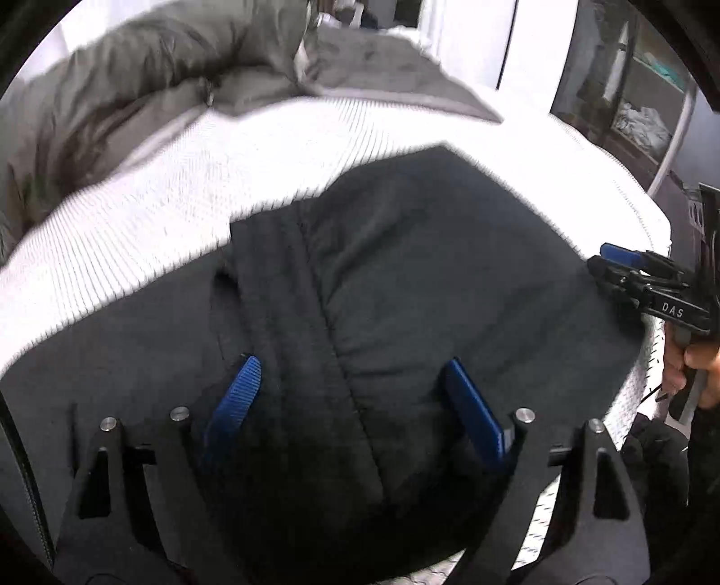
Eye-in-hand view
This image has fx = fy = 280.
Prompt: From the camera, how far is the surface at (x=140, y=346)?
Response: 149 mm

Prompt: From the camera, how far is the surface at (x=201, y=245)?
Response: 237 mm

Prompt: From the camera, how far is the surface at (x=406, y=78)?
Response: 581 mm

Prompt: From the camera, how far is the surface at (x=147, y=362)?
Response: 141 mm

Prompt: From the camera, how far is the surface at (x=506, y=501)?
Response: 42 mm

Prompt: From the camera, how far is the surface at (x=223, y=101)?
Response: 467 mm

